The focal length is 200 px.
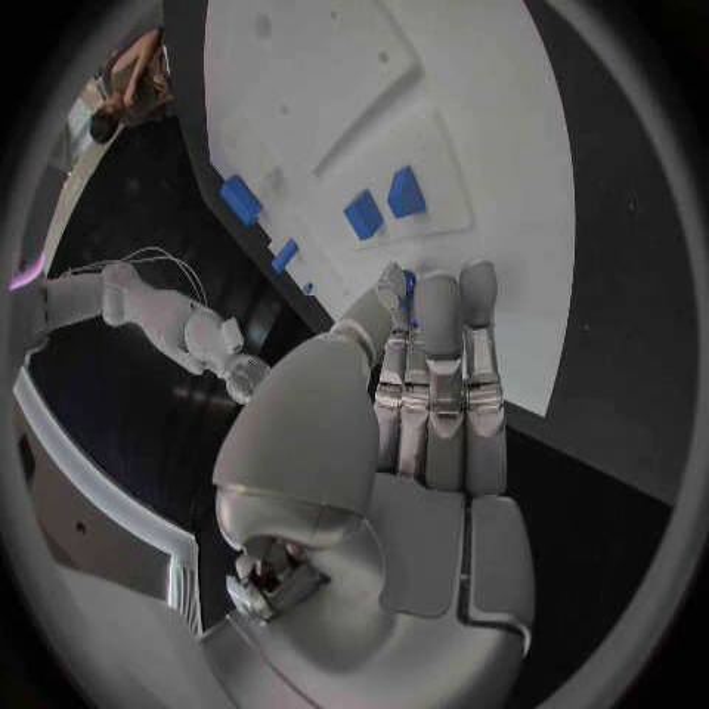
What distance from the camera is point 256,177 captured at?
14.4cm

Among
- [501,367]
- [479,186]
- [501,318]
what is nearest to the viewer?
[479,186]

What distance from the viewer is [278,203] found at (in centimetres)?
20.1

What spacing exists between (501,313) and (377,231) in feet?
0.322

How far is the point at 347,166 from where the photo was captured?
0.355 feet

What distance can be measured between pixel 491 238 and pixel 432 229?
0.034m

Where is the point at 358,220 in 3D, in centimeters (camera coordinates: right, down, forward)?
(0.0, -6.6, 11.2)

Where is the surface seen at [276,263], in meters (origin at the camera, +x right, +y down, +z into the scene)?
(-0.098, -0.088, 0.217)

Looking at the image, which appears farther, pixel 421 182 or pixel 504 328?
pixel 504 328

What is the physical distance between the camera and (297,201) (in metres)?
0.175

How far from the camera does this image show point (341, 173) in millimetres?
114

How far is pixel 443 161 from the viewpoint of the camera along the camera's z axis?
69 millimetres

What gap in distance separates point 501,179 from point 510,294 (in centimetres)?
5.8

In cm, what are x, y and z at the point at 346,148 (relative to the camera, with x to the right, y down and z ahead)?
(-0.8, -10.4, 9.9)

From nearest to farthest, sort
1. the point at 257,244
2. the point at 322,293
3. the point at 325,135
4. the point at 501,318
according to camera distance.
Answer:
the point at 325,135, the point at 501,318, the point at 322,293, the point at 257,244

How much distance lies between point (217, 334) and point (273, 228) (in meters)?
0.208

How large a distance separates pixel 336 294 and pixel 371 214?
0.581 feet

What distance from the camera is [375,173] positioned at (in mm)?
96

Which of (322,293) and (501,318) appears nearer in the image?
(501,318)

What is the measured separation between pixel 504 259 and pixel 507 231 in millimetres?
15

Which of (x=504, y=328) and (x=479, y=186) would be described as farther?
(x=504, y=328)

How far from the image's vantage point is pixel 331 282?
0.255 metres

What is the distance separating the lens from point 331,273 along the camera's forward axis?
0.772 ft
